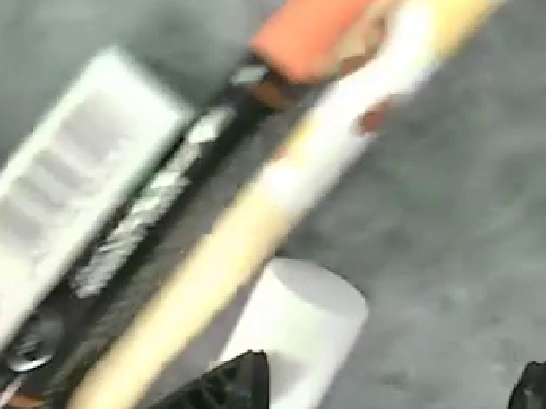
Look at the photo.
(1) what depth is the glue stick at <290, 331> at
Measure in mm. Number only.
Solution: 119
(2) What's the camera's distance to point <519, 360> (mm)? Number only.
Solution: 136
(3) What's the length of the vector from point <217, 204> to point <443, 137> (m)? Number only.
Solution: 0.042
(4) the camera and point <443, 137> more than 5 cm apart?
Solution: yes
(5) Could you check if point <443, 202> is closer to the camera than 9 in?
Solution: yes
